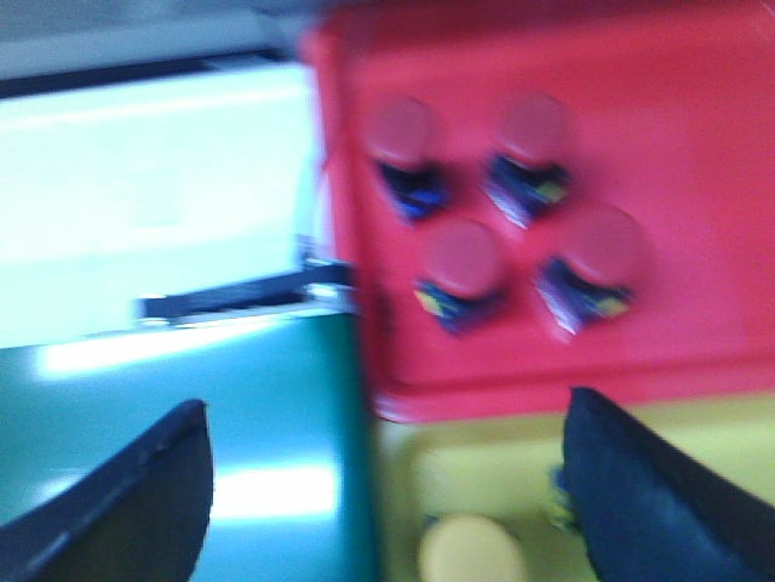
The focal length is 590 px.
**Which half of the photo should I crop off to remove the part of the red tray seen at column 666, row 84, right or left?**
Right

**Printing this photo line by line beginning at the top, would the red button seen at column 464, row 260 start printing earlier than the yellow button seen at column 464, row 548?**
Yes

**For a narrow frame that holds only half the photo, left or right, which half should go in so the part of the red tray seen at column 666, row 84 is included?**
Right

